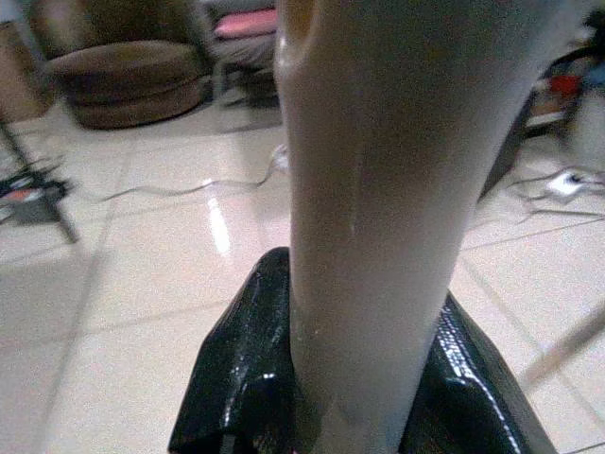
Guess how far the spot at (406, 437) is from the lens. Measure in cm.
I'd estimate 6.7 cm.
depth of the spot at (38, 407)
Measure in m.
Its depth is about 0.807 m.
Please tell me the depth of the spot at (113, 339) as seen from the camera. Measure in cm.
91.5 cm, roughly.
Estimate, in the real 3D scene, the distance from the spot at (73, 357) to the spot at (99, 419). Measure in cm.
18.5 cm
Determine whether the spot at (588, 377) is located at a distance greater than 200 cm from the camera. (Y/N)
N
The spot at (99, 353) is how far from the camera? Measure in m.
Roughly 0.890 m.
